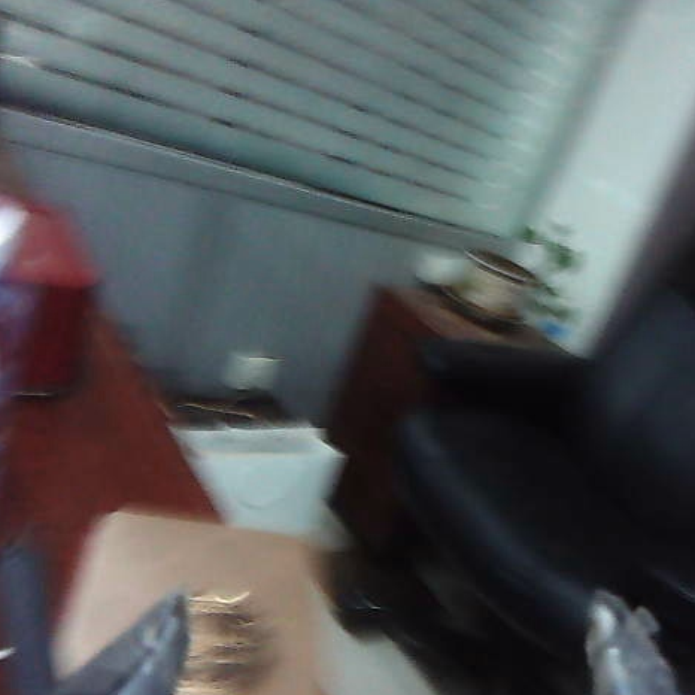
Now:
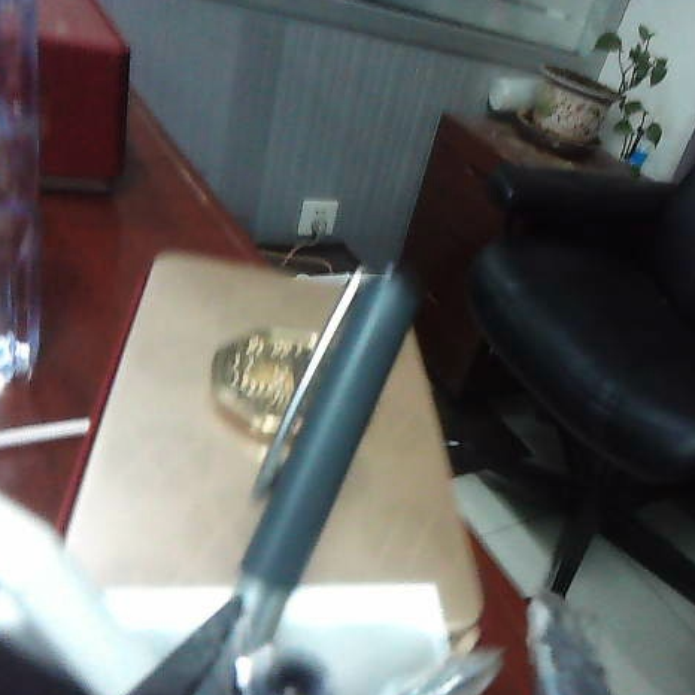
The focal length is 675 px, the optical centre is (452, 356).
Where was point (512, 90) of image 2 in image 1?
[441, 267]
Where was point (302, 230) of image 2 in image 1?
[230, 383]
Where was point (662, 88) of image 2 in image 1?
[580, 277]
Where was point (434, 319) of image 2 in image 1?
[358, 475]
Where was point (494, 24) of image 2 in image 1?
[426, 211]
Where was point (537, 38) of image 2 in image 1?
[465, 223]
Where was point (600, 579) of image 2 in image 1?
out of view
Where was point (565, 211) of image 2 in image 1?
[486, 381]
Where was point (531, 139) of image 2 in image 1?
[459, 311]
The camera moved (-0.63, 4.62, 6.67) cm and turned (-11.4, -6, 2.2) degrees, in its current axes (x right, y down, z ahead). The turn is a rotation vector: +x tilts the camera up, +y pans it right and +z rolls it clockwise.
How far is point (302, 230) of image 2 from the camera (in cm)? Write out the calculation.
Match in image 1: (230, 383)
Lens distortion: small
Corrected for the turn = (230, 383) rotated by (11.4, 6, -2.2) degrees = (303, 256)
Shift in y = 256 - 230 = 26 px
Pixels from centre = 256 - 356 = -100 px
Depth = (focal length * move down - pixels from centre * move ahead) / shift = (675 * 4.62 - (-100) * 6.67) / 26 = (3118.5 - (-667)) / 26 = 3785.5 / 26 = 145.6 cm
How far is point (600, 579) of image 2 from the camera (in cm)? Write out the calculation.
Match in image 1: out of view, so can't triangulate
Depth: about 139.6 cm
